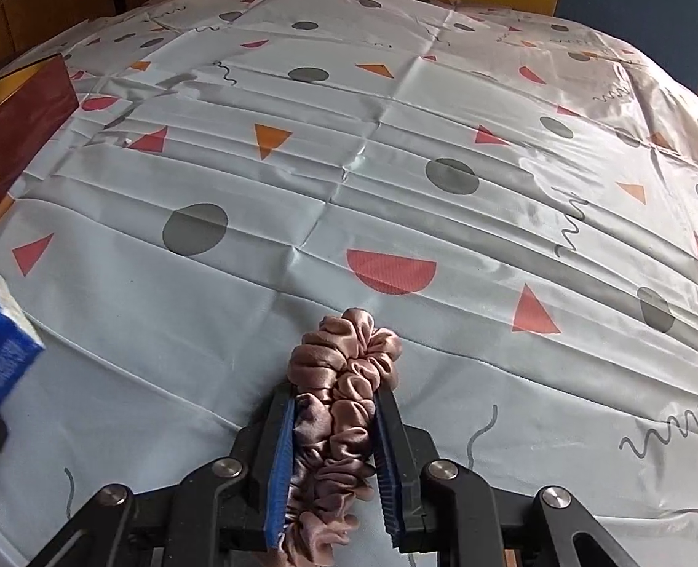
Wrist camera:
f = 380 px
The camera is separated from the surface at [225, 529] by 6 centimeters.
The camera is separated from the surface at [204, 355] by 13 centimeters.
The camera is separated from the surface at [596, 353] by 14 centimeters.
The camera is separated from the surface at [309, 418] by 10 centimeters.
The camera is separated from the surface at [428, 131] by 22 centimeters.
